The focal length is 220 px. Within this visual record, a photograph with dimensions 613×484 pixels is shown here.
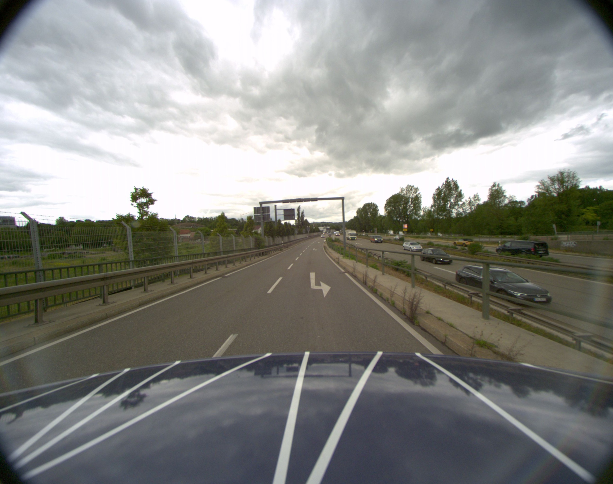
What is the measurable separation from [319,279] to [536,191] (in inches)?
2316

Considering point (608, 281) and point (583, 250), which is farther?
point (583, 250)

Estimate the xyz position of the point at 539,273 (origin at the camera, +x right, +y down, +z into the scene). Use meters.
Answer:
(18.50, 2.30, 17.16)

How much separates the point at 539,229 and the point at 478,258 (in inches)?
1484

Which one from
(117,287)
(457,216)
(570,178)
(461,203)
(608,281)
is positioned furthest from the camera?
(457,216)

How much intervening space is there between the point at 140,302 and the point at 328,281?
20.9 ft

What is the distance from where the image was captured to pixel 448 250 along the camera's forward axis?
1190 inches

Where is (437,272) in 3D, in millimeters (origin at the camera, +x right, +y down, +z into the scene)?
(11098, 2362, 18416)

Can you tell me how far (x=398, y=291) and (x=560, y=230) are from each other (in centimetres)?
5863

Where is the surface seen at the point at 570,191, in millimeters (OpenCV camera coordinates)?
(48318, -9791, 39530)

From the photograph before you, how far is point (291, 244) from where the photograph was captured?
4670cm

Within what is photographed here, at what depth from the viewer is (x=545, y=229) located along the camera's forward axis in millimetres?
48786

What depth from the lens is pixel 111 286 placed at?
219 inches

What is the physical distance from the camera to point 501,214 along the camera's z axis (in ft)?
174

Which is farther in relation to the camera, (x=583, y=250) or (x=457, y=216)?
(x=457, y=216)

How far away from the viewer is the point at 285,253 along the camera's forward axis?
93.9 feet

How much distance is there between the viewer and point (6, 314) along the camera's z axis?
3624 millimetres

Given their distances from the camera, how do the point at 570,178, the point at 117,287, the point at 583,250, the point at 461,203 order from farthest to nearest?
1. the point at 461,203
2. the point at 570,178
3. the point at 583,250
4. the point at 117,287

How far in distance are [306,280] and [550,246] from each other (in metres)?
28.9

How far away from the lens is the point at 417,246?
1397 inches

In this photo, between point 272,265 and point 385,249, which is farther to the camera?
point 385,249

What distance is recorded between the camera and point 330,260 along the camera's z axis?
703 inches

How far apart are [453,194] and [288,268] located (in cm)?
7677
